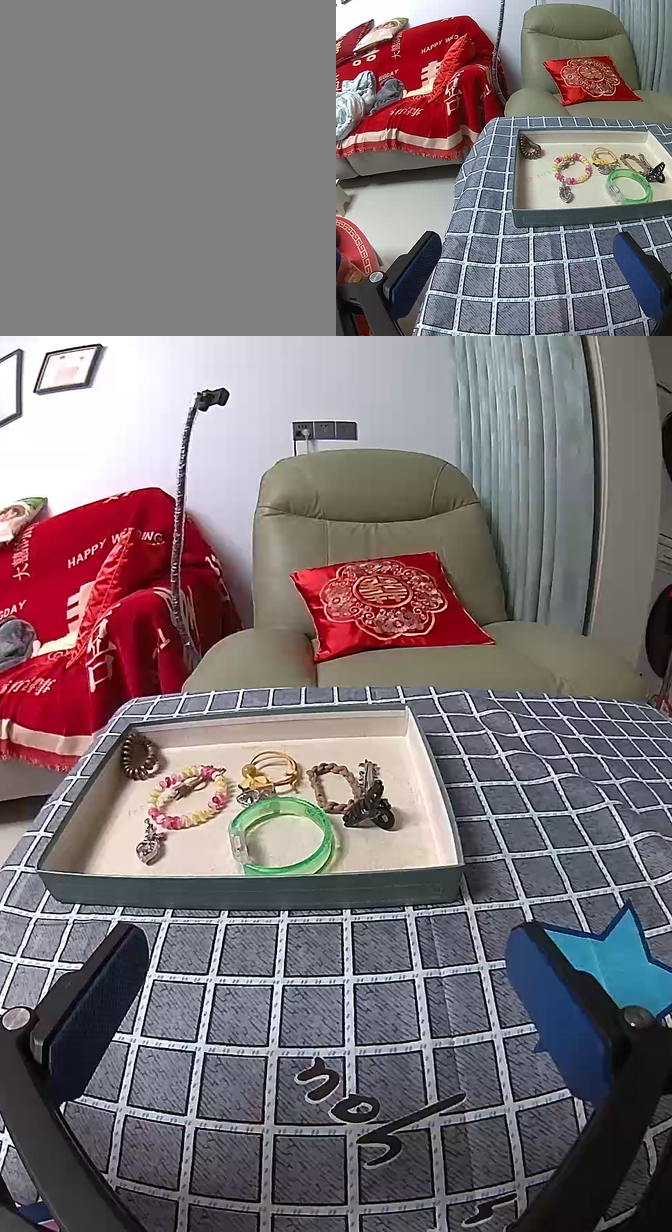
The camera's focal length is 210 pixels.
closer one (the green armchair at pixel (575, 55), the spot at (634, 145)): the spot at (634, 145)
closer one (the red-covered sofa at pixel (402, 61), the grey-blue tray at pixel (605, 212)): the grey-blue tray
closer one (the spot at (387, 261), the spot at (599, 167)): the spot at (599, 167)
closer one (the spot at (587, 128), the spot at (539, 78)): the spot at (587, 128)
camera range to the spot at (408, 66): 129 centimetres
camera range to the spot at (353, 188): 128 centimetres
real distance the green armchair at pixel (575, 55) to the spot at (408, 66): 117 centimetres
the red-covered sofa at pixel (402, 61) / the grey-blue tray at pixel (605, 212) distance: 163 centimetres
